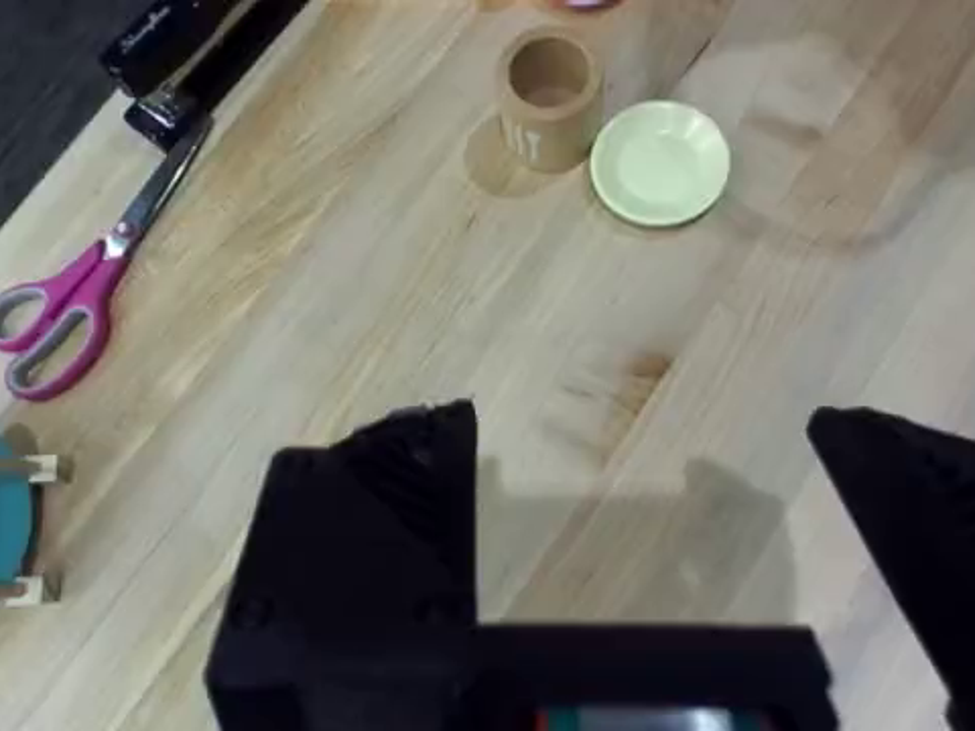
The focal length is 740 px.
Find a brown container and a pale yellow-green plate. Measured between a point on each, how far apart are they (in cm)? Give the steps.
Brown container: pixel (549, 70), depth ≈ 42.4 cm
Pale yellow-green plate: pixel (661, 153), depth ≈ 43.6 cm
Difference across the image ≈ 8.0 cm
Depth difference = 43.6 - 42.4 = 1.2 cm
Distance = √(difference across the image² + depth difference²) = √(8.0² + 1.2²) = 8.1 cm
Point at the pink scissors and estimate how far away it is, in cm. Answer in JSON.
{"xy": [74, 295], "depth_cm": 45.2}
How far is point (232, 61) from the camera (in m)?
0.484
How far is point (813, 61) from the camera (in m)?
0.446
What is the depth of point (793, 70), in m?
0.446
